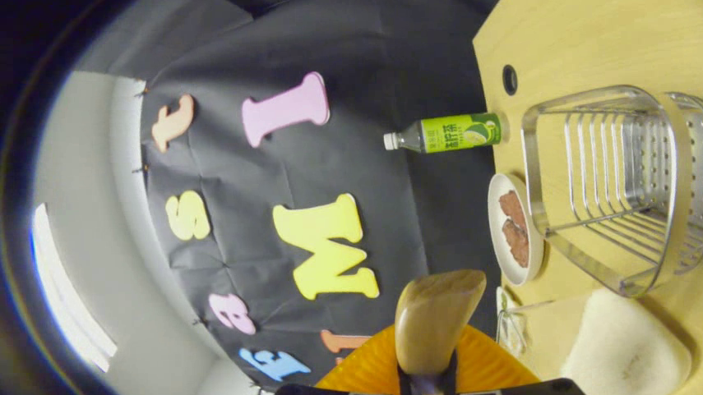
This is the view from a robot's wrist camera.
how far between the green-labelled bottle at (x=450, y=133) and the wooden spoon at (x=433, y=315)
=> About 15.5 inches.
How far into the scene is the wooden spoon at (x=433, y=315), counting from the camera?
=> About 3.1 inches.
Given the green-labelled bottle at (x=450, y=133) and pixel (x=509, y=47), return the one farther from the camera.
=> The green-labelled bottle at (x=450, y=133).
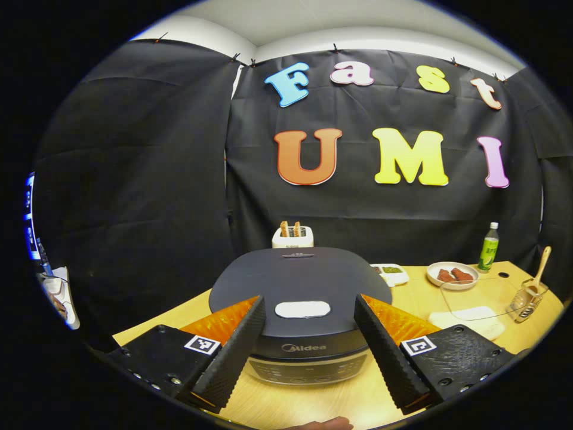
how far between the white oval button at (x=302, y=309) and pixel (x=298, y=145)
=> About 31.0 inches.
How far into the scene is pixel (x=298, y=145), counting from the camera?
=> About 31.5 inches.
Given the white oval button at (x=302, y=309) and pixel (x=402, y=305), return the one farther from the camera.
=> Pixel (x=402, y=305).
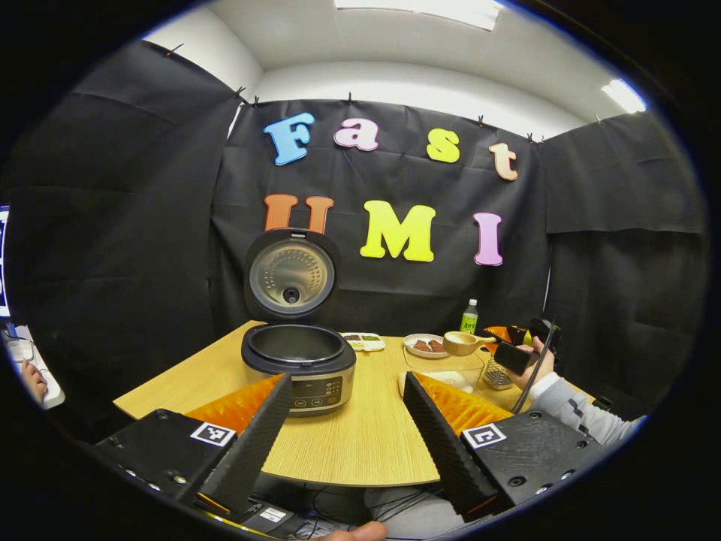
how far between the small dish at (x=363, y=342) and the wooden table at (x=367, y=436)
=> About 19.1 inches.
How far into the scene is the rice cooker at (x=300, y=368), counting from the camera?
=> About 14.7 inches.
Given the wooden table at (x=367, y=436) and the small dish at (x=363, y=342), return the one farther from the camera.
=> The small dish.
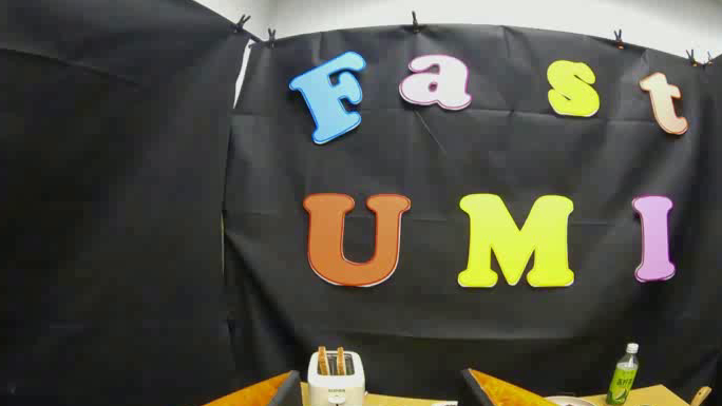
how far between pixel (x=266, y=239) and pixel (x=202, y=23)
=> About 35.7 inches.
How far into the scene is pixel (x=412, y=394), counting from the camera?
=> About 30.7 inches.
